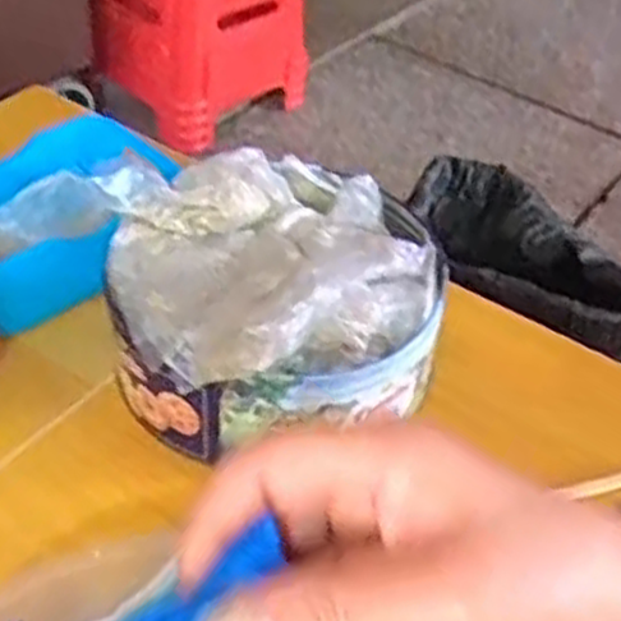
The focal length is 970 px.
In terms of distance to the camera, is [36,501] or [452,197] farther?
[452,197]

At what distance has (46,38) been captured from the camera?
4.422 feet

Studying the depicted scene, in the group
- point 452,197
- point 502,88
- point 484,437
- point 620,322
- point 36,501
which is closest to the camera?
point 36,501

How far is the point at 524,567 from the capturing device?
260mm

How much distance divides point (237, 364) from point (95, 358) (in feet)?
0.47

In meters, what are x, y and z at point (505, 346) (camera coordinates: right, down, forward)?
(0.117, 0.022, 0.580)

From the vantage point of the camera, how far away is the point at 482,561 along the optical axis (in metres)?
0.25

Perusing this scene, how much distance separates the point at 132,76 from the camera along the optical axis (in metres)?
1.50

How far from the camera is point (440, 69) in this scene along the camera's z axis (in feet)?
5.61

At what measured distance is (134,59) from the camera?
147.2cm

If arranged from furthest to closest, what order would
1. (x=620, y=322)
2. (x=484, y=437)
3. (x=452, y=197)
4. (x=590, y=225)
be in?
1. (x=590, y=225)
2. (x=452, y=197)
3. (x=620, y=322)
4. (x=484, y=437)

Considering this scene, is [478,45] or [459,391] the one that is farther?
[478,45]

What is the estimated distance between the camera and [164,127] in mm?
1501

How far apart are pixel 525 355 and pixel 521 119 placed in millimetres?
1081

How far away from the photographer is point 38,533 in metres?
0.49

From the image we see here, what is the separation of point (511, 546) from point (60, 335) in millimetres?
387

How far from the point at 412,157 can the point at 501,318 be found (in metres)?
0.95

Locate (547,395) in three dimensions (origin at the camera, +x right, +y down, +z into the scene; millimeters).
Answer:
(138, 49, 563)

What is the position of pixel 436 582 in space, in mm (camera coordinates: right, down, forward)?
(32, 69, 251)

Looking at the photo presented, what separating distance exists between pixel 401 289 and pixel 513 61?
4.316ft

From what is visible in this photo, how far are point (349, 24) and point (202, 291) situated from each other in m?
1.67

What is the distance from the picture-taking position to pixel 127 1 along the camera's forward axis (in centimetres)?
140.7
